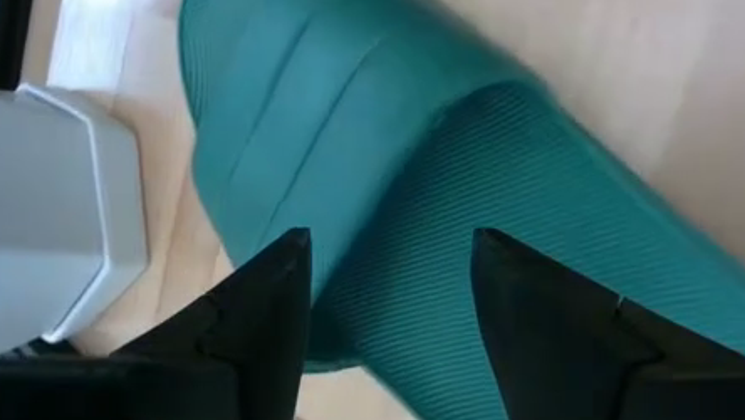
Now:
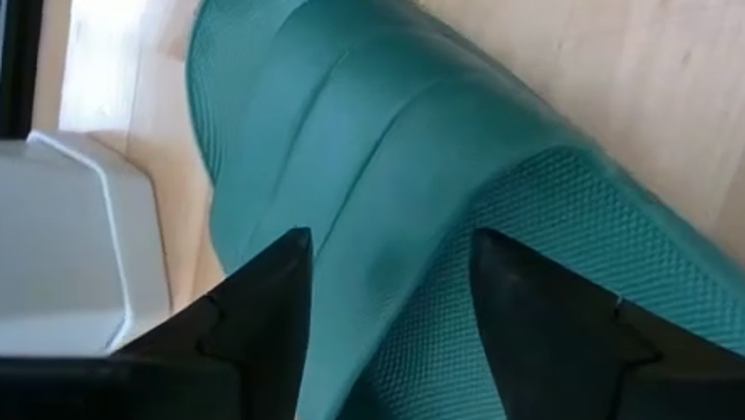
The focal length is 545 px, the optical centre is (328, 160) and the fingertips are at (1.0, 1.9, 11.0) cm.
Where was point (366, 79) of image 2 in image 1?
[347, 23]
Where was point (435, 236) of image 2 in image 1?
[400, 160]
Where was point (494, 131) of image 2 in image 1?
[449, 67]
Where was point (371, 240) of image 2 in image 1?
[338, 171]
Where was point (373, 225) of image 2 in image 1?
[340, 159]
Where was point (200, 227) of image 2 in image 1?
[182, 175]
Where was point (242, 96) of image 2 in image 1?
[231, 49]
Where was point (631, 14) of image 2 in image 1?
out of view
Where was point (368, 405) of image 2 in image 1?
[328, 328]
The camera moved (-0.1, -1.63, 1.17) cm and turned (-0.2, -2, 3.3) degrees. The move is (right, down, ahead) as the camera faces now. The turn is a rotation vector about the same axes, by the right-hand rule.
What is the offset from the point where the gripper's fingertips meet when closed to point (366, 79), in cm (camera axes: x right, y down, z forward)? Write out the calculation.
Match in image 1: (347, 23)
Lens distortion: small
Corrected for the turn = (347, 23) rotated by (0.2, 2, -3.3) degrees = (358, 19)
Disparity in y = 19 - 79 = -60 px
Pixels from centre = 19 - 160 = -141 px
Depth = (focal length * move down - pixels from centre * move ahead) / disparity = (545 * (-1.63) - (-141) * 1.17) / (-60) = (-888.35 - (-164.97)) / (-60) = -723.38 / (-60) = 12.1 cm
Right of the camera = (x - centre x) * depth / focal length = (366 - 328) * 12.1 / 545 = 0.8 cm
Down from the camera = (y - centre y) * depth / focal length = (79 - 160) * 12.1 / 545 = -1.8 cm
From the fingertips = (right, down, depth) - fingertips = (0.8, -1.8, 12.1) - (1.0, 1.9, 11.0) = (-0.2, -3.7, 1.1) cm
If I closed now, would that point be between the fingertips? no
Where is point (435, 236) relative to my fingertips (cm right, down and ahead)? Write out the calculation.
Match in image 1: (400, 160)
Lens distortion: small
Corrected for the turn = (400, 160) rotated by (0.2, 2, -3.3) degrees = (419, 153)
Disparity in y = 153 - 236 = -83 px
Pixels from centre = 153 - 160 = -7 px
Depth = (focal length * move down - pixels from centre * move ahead) / disparity = (545 * (-1.63) - (-7) * 1.17) / (-83) = (-888.35 - (-8.19)) / (-83) = -880.16 / (-83) = 10.6 cm
Right of the camera = (x - centre x) * depth / focal length = (435 - 328) * 10.6 / 545 = 2.1 cm
Down from the camera = (y - centre y) * depth / focal length = (236 - 160) * 10.6 / 545 = 1.5 cm
From the fingertips = (right, down, depth) - fingertips = (2.1, 1.5, 10.6) - (1.0, 1.9, 11.0) = (1.1, -0.4, -0.4) cm
If I closed now, would that point be between the fingertips? yes
